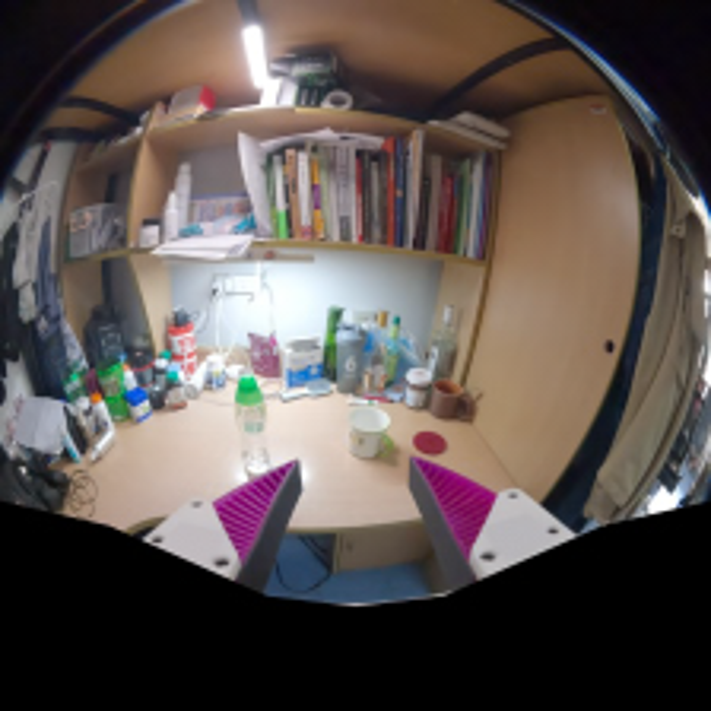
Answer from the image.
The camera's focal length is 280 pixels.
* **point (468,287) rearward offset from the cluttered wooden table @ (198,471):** 27.8 centimeters
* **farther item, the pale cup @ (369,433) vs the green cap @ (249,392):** the pale cup
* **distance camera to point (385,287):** 107.0 centimeters
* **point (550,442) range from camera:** 46.7 centimeters
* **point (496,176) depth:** 57.6 centimeters
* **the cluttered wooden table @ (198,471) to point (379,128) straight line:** 92.9 centimeters
